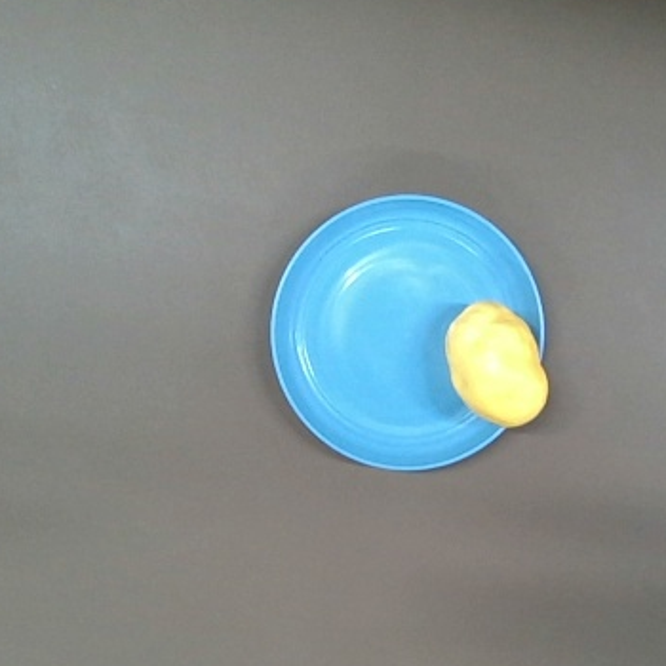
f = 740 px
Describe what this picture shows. A blue plate sits on a plain grayish-brown surface with a lumpy yellow object, possibly a toy potato, resting on its right edge.
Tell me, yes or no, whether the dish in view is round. Yes, the dish is round.
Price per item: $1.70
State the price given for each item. $1.70
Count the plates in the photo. One plate
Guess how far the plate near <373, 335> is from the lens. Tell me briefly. Approximately 553 mm.
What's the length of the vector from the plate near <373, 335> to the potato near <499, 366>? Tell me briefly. That's roughly 105 mm.
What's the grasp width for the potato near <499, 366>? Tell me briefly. Around 66 mm across.
